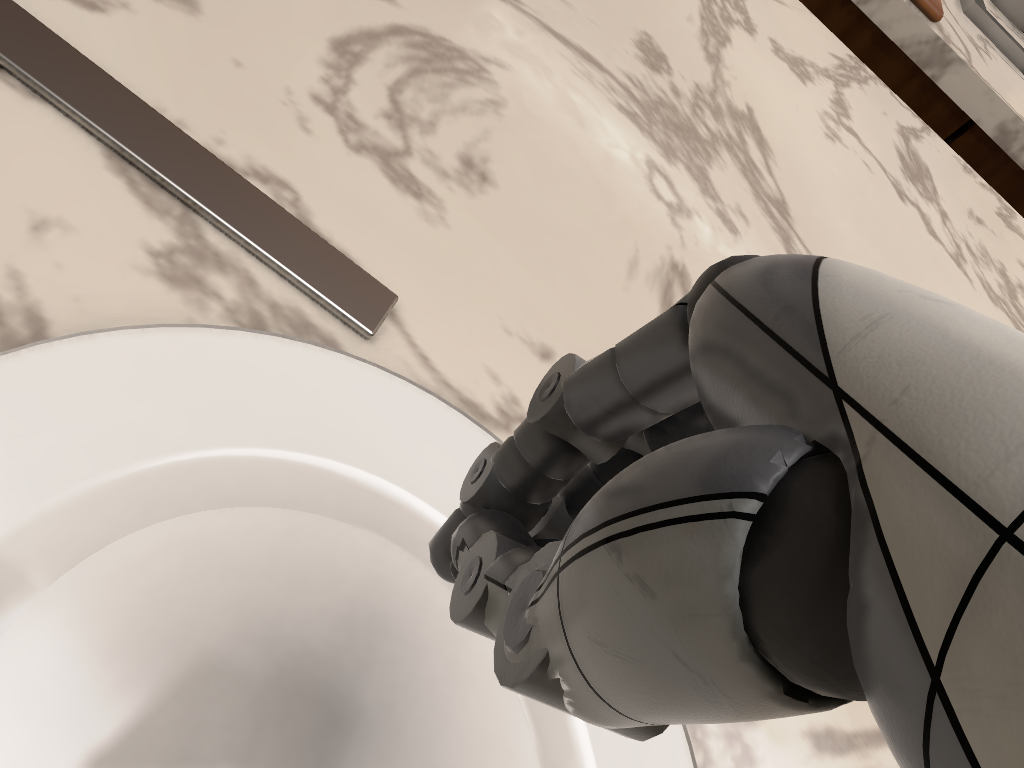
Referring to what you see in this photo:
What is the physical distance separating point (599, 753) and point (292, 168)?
0.251 meters

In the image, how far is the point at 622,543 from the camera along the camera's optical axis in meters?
0.097

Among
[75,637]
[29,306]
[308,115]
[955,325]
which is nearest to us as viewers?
[955,325]

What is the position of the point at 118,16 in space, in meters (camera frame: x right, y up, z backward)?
(-0.155, 0.145, -0.352)

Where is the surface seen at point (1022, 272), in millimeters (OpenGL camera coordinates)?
(529, 116, -923)

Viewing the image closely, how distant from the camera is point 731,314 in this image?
117 mm

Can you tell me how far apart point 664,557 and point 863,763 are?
0.348 m

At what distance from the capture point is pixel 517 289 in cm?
41.0

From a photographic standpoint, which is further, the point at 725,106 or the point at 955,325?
the point at 725,106

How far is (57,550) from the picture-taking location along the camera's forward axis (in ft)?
0.745

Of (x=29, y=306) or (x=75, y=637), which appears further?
(x=29, y=306)

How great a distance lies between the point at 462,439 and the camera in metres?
0.319

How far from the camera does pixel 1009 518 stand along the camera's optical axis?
2.54 inches

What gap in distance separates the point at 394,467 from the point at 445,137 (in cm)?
20.7

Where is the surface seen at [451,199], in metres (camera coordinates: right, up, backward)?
(-0.028, 0.086, -0.416)

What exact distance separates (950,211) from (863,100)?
144mm

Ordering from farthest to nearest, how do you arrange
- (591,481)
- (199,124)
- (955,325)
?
(199,124), (591,481), (955,325)

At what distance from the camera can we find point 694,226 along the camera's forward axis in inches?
21.50

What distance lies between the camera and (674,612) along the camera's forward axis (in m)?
0.090

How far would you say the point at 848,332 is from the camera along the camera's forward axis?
0.096 metres

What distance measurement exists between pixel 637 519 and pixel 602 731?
8.60 inches

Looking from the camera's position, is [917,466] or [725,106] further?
[725,106]

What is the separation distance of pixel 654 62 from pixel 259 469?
19.25 inches
